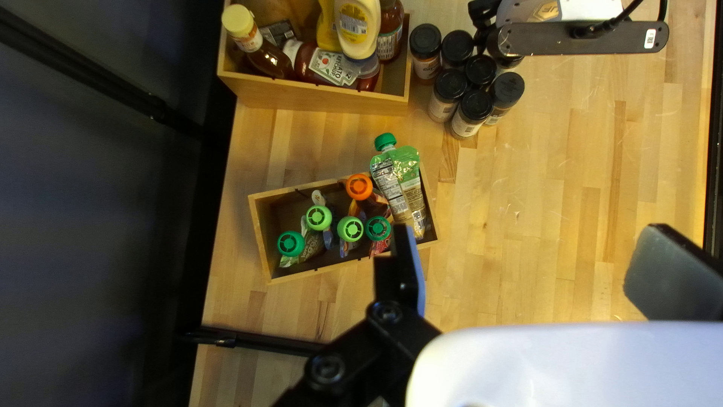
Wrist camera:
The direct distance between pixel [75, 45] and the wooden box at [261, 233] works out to 14.4 in.
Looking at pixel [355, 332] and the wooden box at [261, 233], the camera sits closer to pixel [355, 332].
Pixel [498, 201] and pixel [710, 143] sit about 13.4 in from each other.
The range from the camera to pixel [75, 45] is 21.7 in.
